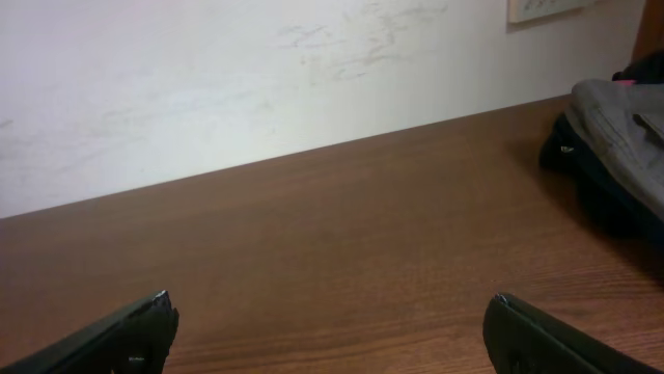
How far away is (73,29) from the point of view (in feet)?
1.685

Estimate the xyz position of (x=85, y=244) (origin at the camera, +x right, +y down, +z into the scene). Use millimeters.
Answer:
(-368, 89, 505)

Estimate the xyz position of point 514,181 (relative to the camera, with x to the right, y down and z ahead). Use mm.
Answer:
(230, -6, 416)

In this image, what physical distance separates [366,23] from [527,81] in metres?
0.307

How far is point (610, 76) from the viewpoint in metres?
0.596

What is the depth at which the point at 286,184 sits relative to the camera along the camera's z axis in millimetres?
535

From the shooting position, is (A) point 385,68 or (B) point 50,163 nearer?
(A) point 385,68

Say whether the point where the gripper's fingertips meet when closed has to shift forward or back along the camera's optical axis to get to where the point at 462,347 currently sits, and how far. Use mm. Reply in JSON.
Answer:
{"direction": "forward", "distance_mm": 158}

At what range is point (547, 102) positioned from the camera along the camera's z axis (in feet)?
1.957

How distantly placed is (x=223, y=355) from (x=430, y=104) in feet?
1.670

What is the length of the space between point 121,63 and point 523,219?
619 mm

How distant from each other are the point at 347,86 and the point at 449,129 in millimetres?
193

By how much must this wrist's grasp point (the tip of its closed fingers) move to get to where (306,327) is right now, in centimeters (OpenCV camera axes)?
(-2.0, 9.1, 20.3)

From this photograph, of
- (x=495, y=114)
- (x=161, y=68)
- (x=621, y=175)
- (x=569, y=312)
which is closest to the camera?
(x=569, y=312)

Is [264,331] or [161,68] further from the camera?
[161,68]

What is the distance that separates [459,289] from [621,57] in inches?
22.77

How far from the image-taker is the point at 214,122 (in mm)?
597

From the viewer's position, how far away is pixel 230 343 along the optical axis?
0.982 feet

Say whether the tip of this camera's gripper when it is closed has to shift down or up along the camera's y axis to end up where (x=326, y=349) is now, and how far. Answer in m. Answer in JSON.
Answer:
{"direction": "down", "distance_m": 0.099}

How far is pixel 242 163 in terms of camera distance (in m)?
0.640

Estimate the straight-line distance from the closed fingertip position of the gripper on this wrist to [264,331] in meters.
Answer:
0.237

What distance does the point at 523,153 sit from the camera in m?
0.468

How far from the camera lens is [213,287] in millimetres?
367

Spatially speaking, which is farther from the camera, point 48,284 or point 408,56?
point 408,56

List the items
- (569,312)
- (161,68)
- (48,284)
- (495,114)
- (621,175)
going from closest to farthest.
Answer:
1. (569,312)
2. (621,175)
3. (48,284)
4. (161,68)
5. (495,114)

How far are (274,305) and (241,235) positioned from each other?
0.141 meters

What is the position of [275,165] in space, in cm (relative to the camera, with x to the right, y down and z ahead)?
(-9.5, -3.6, 60.2)
